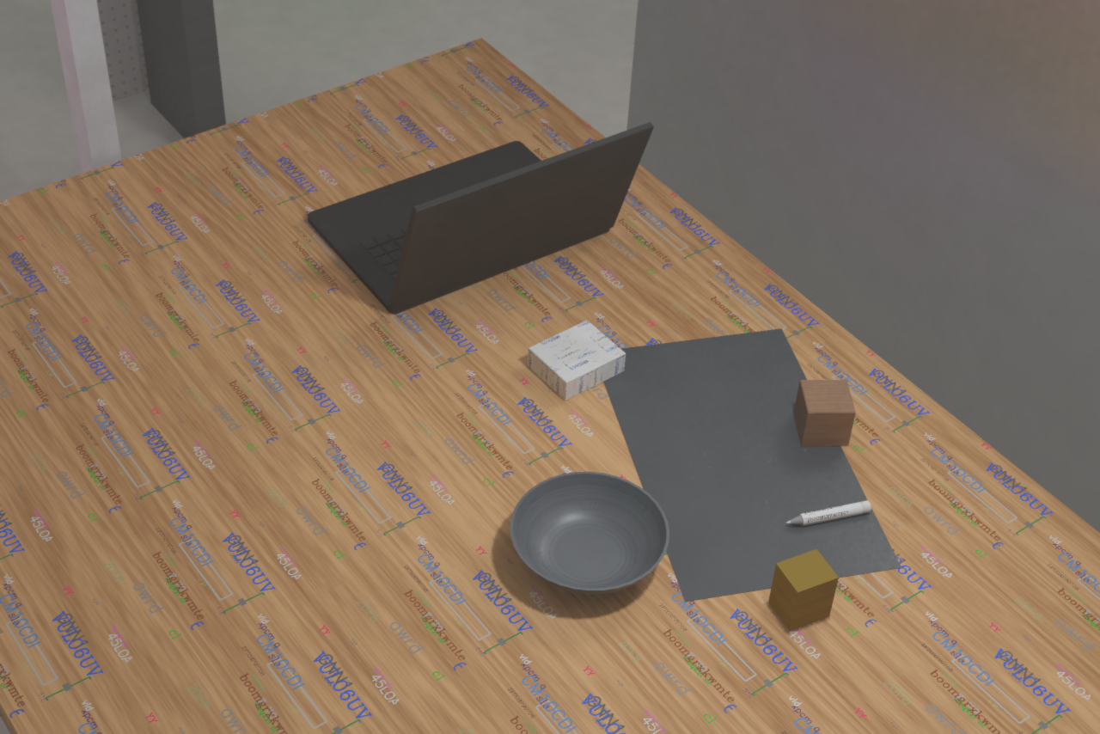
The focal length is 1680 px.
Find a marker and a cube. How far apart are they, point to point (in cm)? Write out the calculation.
Marker: pixel (832, 513), depth ≈ 178.0 cm
Cube: pixel (824, 412), depth ≈ 183.5 cm
Difference in the image plane ≈ 10.5 cm
Depth difference = 183.5 - 178.0 = 5.5 cm
Straight-line distance = √(difference in the image plane² + depth difference²) = √(10.5² + 5.5²) = 11.9 cm
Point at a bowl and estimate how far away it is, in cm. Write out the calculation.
Position in the image: (589, 532)
Edge pixels: (510, 533), (669, 533)
Span in pixels = 669 - 510 = 159 px
Actual span ≈ 16.2 cm
Distance = focal length · actual span / span in pixels = 1680 · 16.2 / 159 = 171.2 cm
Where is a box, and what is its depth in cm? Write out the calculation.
Position in the image: (576, 359)
Edge pixels: (540, 377), (611, 342)
Span in pixels = √((611 - 540)² + (377 - 342)²) = 79 px
Actual span ≈ 9.3 cm
Distance = focal length · actual span / span in pixels = 1680 · 9.3 / 79 = 197.8 cm
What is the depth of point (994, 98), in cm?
210.2
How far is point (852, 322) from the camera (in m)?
2.509
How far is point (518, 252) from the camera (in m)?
2.051
